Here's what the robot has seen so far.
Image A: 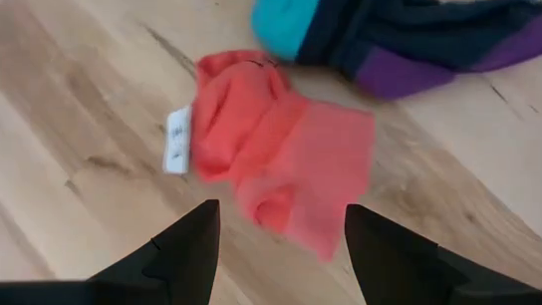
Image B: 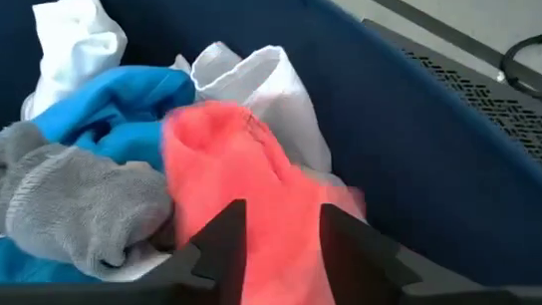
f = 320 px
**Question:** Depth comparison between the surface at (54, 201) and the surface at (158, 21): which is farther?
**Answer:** I'd go with the surface at (158, 21).

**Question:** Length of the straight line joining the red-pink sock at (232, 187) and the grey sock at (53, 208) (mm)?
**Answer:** Estimated: 74 mm.

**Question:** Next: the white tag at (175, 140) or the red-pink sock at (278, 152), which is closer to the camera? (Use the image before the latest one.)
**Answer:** the red-pink sock

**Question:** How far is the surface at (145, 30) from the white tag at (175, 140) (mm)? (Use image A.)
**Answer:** Just about 77 mm.

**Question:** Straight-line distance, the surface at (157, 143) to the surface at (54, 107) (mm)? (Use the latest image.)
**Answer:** They're about 65 mm apart.

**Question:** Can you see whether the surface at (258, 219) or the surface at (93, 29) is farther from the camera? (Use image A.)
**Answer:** The surface at (93, 29) is the farther one.

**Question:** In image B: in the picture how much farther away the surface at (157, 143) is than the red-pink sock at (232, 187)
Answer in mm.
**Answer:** Approximately 46 mm.

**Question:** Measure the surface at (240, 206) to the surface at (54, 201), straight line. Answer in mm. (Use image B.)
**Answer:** 84 mm

